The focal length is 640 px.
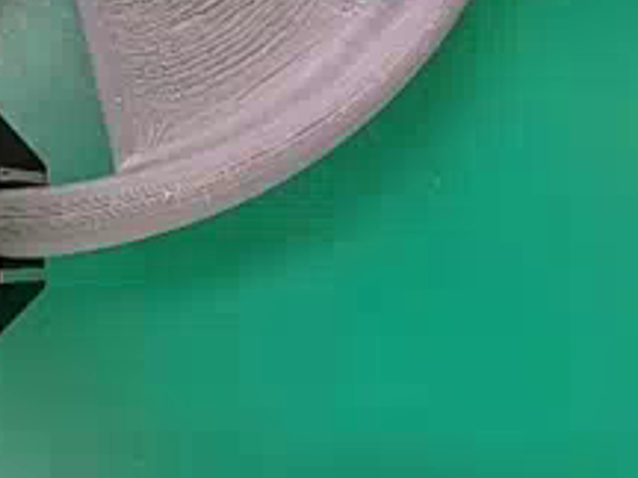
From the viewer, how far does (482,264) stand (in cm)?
22.6

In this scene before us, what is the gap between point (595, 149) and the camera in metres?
0.238

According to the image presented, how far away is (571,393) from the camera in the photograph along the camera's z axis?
0.233m

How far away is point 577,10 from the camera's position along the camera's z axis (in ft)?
0.783

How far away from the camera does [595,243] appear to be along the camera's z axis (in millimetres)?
237

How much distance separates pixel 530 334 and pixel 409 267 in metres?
0.051

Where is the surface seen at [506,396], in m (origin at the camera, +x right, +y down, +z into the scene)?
(0.066, 0.056, 0.228)

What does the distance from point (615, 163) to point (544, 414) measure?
0.317ft

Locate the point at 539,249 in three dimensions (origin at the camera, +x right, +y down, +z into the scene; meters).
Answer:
(0.079, 0.004, 0.231)

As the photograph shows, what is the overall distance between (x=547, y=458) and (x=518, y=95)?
0.131 m

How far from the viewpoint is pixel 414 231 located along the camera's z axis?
0.222 meters

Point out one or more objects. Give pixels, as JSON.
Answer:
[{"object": "gray wheel", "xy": [175, 199]}]

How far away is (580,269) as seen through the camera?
9.25 inches

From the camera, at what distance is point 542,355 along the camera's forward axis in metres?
0.230

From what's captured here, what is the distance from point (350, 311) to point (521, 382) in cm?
6.8

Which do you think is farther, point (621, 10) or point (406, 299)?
point (621, 10)
